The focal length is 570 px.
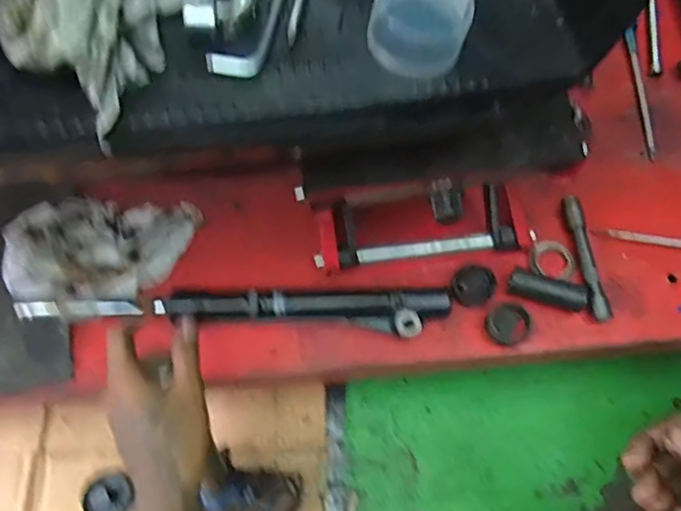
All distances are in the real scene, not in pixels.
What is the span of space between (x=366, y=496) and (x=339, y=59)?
531 millimetres

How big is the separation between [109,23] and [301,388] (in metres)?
0.523

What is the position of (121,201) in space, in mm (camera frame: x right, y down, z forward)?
(-256, -63, 665)

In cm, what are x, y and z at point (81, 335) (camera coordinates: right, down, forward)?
(-27.5, 8.5, 60.3)

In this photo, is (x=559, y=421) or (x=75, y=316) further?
(x=559, y=421)

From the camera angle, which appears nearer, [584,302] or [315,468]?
[584,302]

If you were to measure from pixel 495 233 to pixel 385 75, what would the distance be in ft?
1.074

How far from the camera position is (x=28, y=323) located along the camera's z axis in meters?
0.595

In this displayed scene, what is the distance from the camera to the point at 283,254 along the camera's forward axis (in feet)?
2.096

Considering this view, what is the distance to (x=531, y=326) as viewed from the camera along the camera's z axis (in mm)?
613

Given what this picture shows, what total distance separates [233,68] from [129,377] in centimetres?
24.4

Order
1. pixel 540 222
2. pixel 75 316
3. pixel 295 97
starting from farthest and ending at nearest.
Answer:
pixel 540 222 → pixel 75 316 → pixel 295 97

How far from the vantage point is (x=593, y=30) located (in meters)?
0.351

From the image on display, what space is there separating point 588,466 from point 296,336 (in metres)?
0.399

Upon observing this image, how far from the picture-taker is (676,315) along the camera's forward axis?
24.47 inches

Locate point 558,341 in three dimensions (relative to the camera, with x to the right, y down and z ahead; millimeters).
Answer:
(235, 93, 611)

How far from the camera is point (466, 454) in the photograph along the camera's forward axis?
696mm

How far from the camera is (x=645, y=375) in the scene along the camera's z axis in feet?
2.375

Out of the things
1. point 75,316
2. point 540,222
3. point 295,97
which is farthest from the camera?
point 540,222

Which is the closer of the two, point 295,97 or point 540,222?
point 295,97

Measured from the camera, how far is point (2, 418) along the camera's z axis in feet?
2.302

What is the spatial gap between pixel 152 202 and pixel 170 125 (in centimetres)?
36.3

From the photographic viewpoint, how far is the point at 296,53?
0.347 meters
